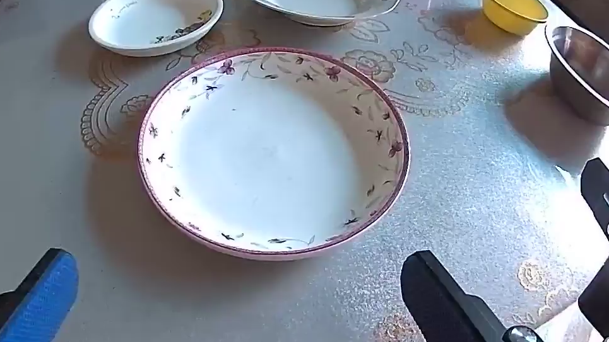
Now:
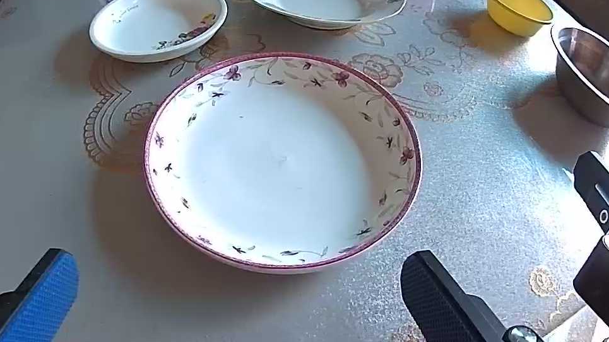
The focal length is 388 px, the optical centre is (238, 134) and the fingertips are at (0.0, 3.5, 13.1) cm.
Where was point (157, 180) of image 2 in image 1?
[150, 169]
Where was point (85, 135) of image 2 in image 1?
[82, 126]
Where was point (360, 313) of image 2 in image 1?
[346, 302]
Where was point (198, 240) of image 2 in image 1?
[189, 227]
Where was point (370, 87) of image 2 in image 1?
[362, 82]
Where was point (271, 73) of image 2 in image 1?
[264, 67]
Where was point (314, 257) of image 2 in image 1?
[301, 245]
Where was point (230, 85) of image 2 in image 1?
[223, 79]
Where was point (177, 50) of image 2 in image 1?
[174, 45]
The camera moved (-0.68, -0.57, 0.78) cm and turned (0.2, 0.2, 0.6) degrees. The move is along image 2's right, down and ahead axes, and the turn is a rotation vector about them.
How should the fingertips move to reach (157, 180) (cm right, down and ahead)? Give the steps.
In image 1: (150, 169)
Lens distortion: small
Corrected for the turn = (150, 169) rotated by (-0.2, -0.2, -0.6) degrees = (149, 171)
Parallax in y = 171 - 180 = -9 px, too small to triangulate
Depth by eye ≈ 25.9 cm
Right of the camera = (x - centre x) × depth / focal length = (157 - 238) × 25.9 / 388 = -5.4 cm
Down from the camera = (y - centre y) × depth / focal length = (180 - 134) × 25.9 / 388 = 3.1 cm
Offset = (right, down, depth) - fingertips = (-5.4, 3.1, 25.9) - (0.0, 3.5, 13.1) = (-5.4, -0.4, 12.8) cm
Would closing now pinch that exact spot? no
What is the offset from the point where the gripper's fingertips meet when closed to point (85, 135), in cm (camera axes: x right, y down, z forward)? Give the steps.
In image 1: (82, 126)
Lens distortion: small
Corrected for the turn = (82, 126) rotated by (-0.2, -0.2, -0.6) degrees = (80, 129)
Parallax in y = 129 - 135 = -6 px, too small to triangulate
Depth by eye ≈ 31.5 cm
Right of the camera ≈ -13.1 cm
Down from the camera ≈ 0.1 cm
Offset = (right, down, depth) - fingertips = (-13.1, 0.1, 31.5) - (0.0, 3.5, 13.1) = (-13.1, -3.4, 18.4) cm
Would closing now pinch that exact spot? no
